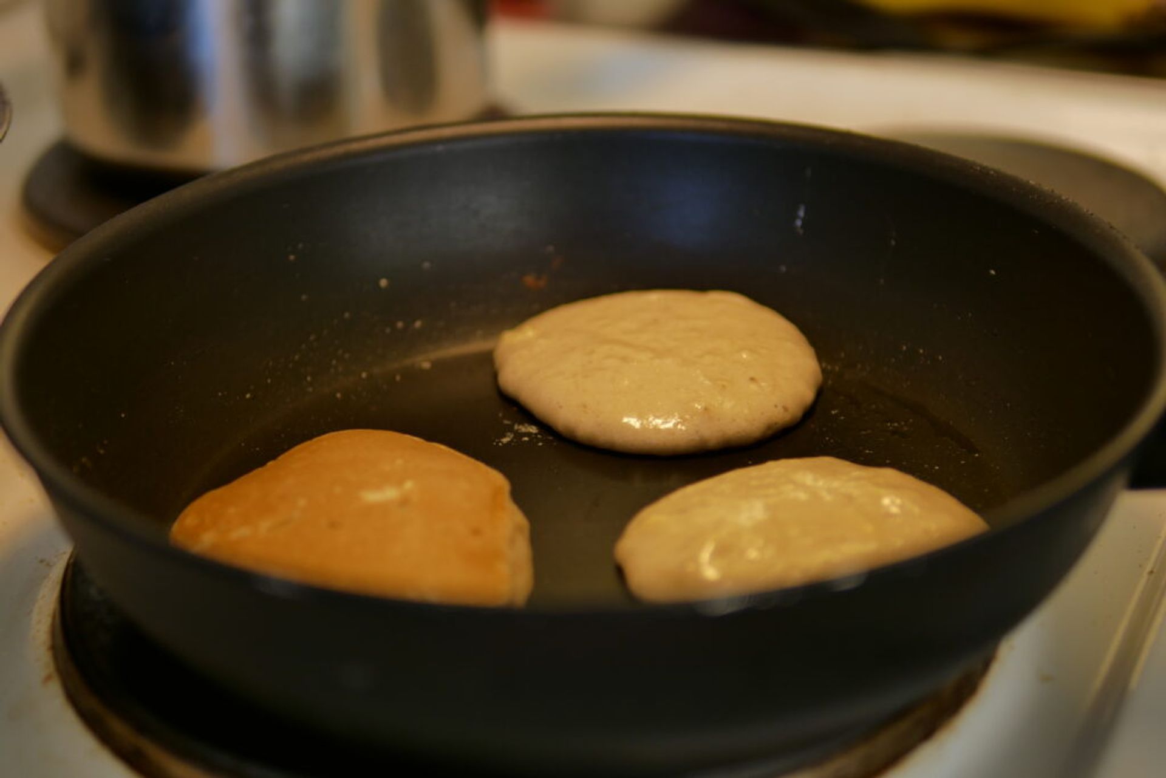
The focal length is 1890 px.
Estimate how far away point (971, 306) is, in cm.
51.0
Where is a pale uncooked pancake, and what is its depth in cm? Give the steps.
Position in the image: (784, 529)
Edges: (616, 551), (973, 512)
Size in pixels = sqrt((973 - 616)^2 + (551 - 512)^2) = 359 px
Physical size: about 8.5 cm
Depth = focal length * physical size / size in pixels = 1890 * 8.5 / 359 = 44.7 cm
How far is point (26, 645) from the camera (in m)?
0.434
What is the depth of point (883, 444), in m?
0.499
